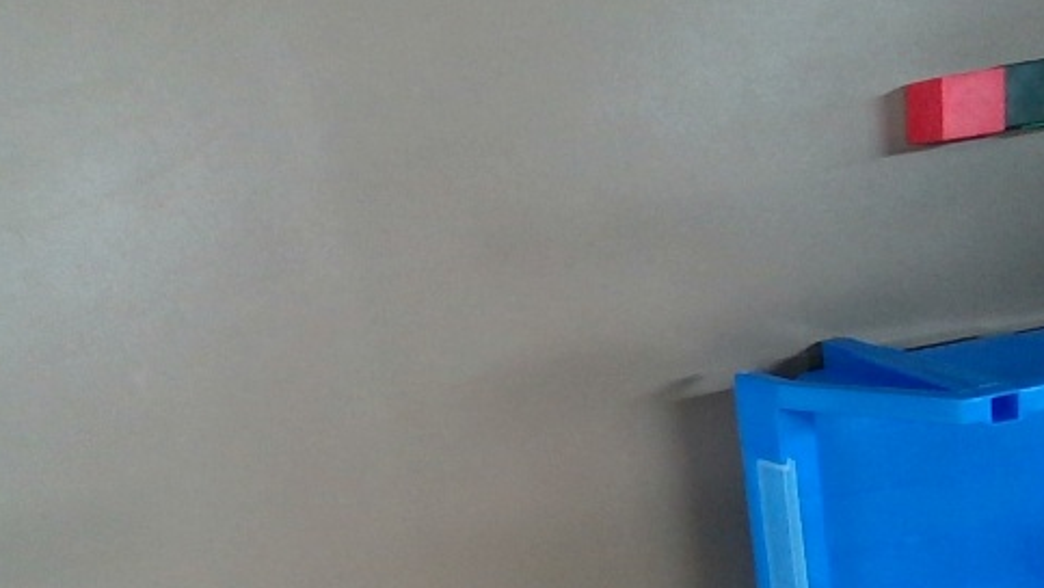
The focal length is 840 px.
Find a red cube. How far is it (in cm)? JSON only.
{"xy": [954, 104], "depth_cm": 46.7}
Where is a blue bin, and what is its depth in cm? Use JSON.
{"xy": [924, 480], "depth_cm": 53.6}
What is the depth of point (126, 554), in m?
0.54
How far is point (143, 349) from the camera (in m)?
0.52
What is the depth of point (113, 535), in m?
0.54
